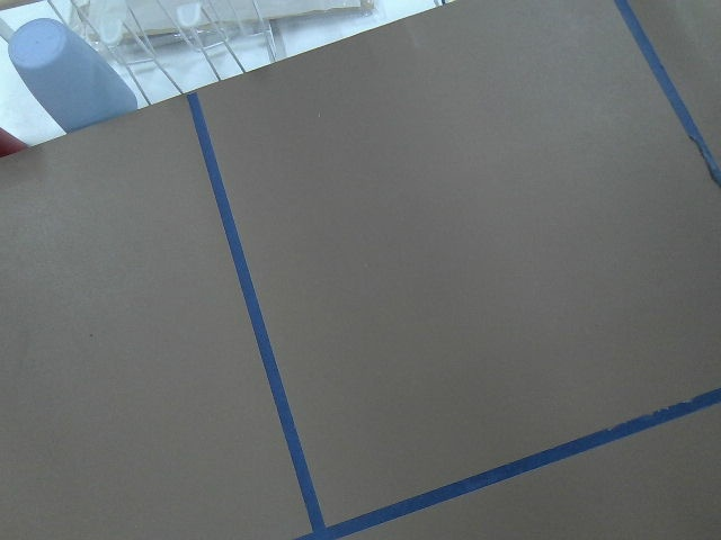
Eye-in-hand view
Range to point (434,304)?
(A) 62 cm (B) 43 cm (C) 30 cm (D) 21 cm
B
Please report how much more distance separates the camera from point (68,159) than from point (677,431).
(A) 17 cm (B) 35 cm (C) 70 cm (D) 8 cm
D
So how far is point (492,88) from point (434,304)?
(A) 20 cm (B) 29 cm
A
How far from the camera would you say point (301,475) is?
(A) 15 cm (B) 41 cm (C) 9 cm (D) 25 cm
B
